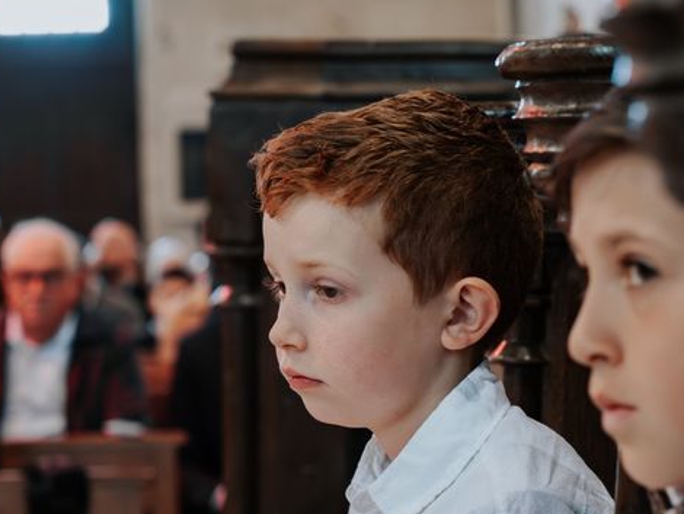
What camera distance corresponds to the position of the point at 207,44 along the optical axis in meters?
14.6

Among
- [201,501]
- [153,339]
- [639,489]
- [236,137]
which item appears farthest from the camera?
[153,339]

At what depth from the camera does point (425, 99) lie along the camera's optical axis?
1.54 m

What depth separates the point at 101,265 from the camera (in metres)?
10.4

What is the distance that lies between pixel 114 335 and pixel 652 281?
5.39m

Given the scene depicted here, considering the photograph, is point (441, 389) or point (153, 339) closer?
point (441, 389)

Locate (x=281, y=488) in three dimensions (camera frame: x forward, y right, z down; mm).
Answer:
(2425, -101, 386)

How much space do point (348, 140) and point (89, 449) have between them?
3.87 meters

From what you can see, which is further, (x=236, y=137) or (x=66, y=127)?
(x=66, y=127)

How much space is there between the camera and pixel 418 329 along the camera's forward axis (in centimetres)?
147

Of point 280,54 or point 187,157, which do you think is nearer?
point 280,54

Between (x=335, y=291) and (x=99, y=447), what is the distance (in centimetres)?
387

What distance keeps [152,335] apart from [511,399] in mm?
7371

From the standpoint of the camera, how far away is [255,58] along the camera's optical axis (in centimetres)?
243

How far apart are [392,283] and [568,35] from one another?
0.30 metres

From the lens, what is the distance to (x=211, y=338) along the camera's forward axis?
584 centimetres

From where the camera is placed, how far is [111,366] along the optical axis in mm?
5983

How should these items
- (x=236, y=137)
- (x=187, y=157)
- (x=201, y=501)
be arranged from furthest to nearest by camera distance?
(x=187, y=157) → (x=201, y=501) → (x=236, y=137)

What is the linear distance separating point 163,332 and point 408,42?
630 centimetres

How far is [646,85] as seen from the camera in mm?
659

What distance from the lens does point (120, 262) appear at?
34.2 feet

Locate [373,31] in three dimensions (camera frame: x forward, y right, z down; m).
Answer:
(14.53, 0.31, -2.24)

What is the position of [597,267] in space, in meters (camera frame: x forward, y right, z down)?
(0.84, 0.15, 0.01)
